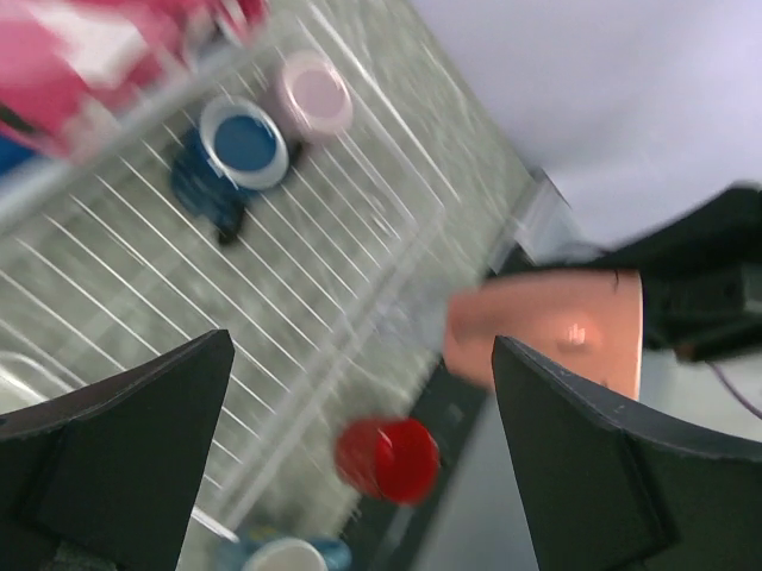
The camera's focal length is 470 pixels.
lateral delta fingertips to the red cup
Reply in plain English. Answer: Laterally, the red cup lies away from the gripper tips by 11 millimeters to the right.
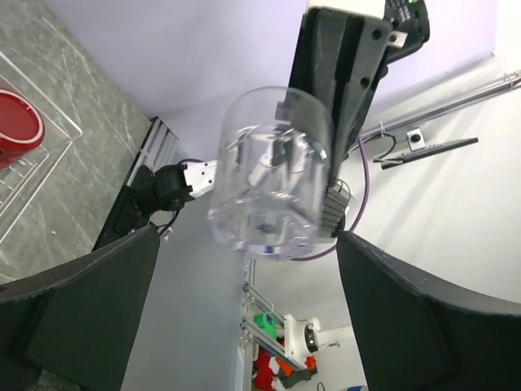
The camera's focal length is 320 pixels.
lateral delta fingertips to the red mug
Reply in plain English. Answer: Laterally, the red mug lies away from the gripper tips by 287 millimeters to the left.
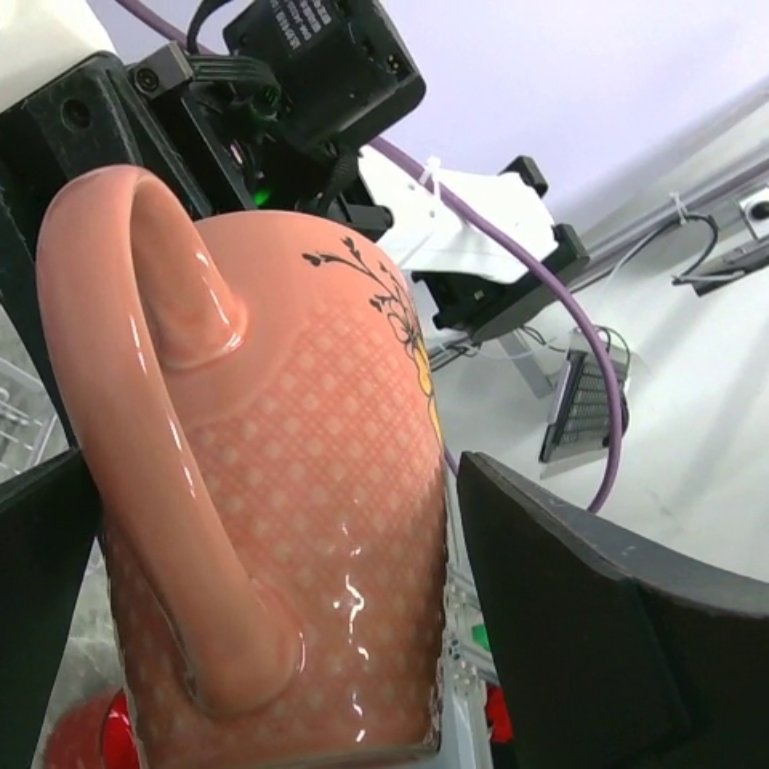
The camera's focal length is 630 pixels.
lateral delta fingertips to the red cup
Reply in plain English. Answer: Laterally, the red cup lies away from the gripper tips by 136 millimeters to the left.
